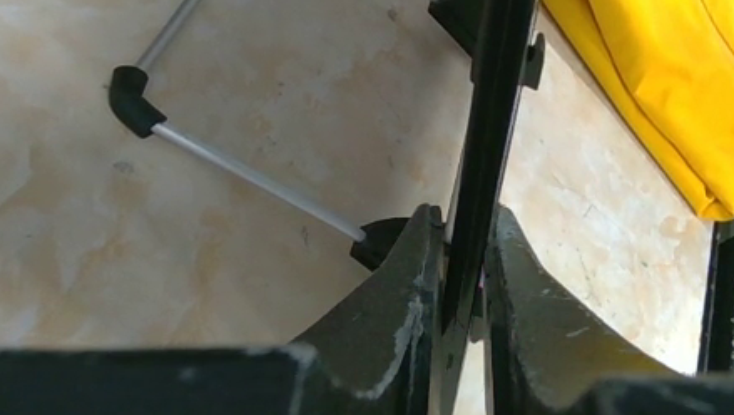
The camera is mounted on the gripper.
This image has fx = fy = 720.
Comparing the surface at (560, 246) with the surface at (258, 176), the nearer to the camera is the surface at (258, 176).
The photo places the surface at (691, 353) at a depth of 407 mm.
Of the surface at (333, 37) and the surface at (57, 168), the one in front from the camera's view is the surface at (57, 168).
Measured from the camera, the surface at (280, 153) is 284 mm away.
